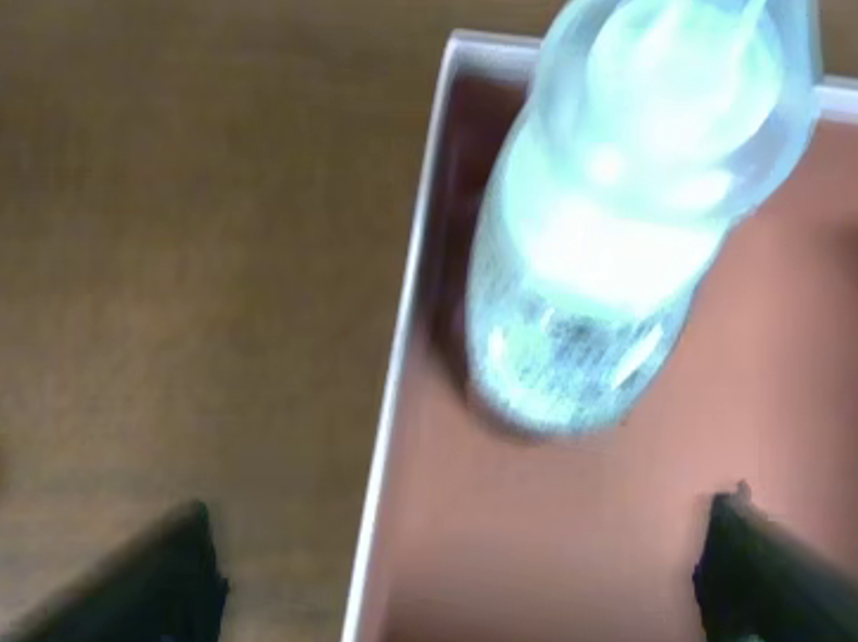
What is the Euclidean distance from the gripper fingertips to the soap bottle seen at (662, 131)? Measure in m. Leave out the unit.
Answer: 0.057
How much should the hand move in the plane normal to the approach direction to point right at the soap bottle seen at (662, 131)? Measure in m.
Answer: 0.026 to the right, then 0.045 up
